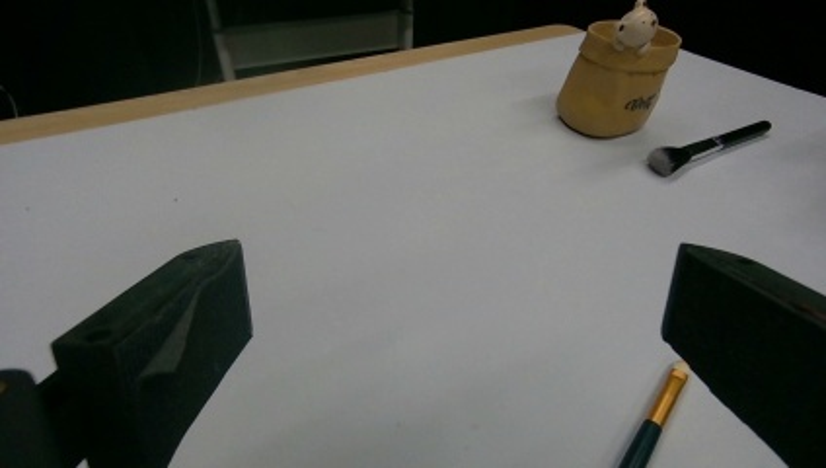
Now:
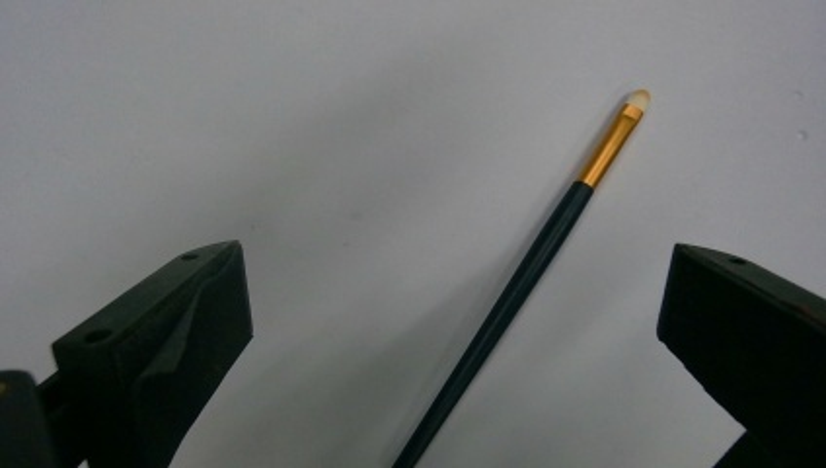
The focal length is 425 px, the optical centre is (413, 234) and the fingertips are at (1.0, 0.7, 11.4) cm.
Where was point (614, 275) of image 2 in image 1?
out of view
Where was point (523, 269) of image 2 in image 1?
out of view
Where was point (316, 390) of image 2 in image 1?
out of view
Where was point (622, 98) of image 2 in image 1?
[669, 364]
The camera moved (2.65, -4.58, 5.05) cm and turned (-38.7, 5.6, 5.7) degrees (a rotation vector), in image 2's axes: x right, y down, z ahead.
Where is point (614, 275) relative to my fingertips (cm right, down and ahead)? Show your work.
In image 1: out of view, so can't triangulate
Estimated depth: about 14.2 cm
Right of the camera = (x - centre x) * depth / focal length = (614 - 413) * 14.2 / 425 = 6.7 cm
Down from the camera = (y - centre y) * depth / focal length = (275 - 234) * 14.2 / 425 = 1.4 cm
From the fingertips = (right, down, depth) - fingertips = (6.7, 1.4, 14.2) - (1.0, 0.7, 11.4) = (5.7, 0.7, 2.8) cm
Would the fingertips close on that exact spot? no
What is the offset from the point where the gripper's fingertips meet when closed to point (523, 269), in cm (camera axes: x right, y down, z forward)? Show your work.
In image 1: out of view, so can't triangulate
Estimated depth: about 13.7 cm
Right of the camera = (x - centre x) * depth / focal length = (523 - 413) * 13.7 / 425 = 3.5 cm
Down from the camera = (y - centre y) * depth / focal length = (269 - 234) * 13.7 / 425 = 1.1 cm
From the fingertips = (right, down, depth) - fingertips = (3.5, 1.1, 13.7) - (1.0, 0.7, 11.4) = (2.5, 0.4, 2.3) cm
Would the fingertips close on that exact spot? no
